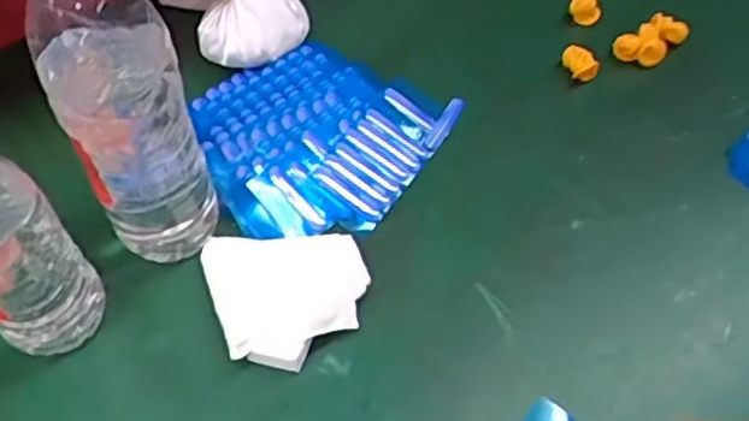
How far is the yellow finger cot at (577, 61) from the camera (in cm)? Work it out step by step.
Endpoints: (560, 62), (599, 62)
True size ≈ 2.9 cm
Apparent size = 599 - 560 = 39 px
Focal length ≈ 760 px
Distance = focal length × true size / apparent size = 760 × 2.9 / 39 = 56.5 cm
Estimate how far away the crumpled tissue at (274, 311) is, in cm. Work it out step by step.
Endpoints: (205, 279), (370, 279)
True size ≈ 9.7 cm
Apparent size = 370 - 205 = 165 px
Distance = focal length × true size / apparent size = 760 × 9.7 / 165 = 44.7 cm
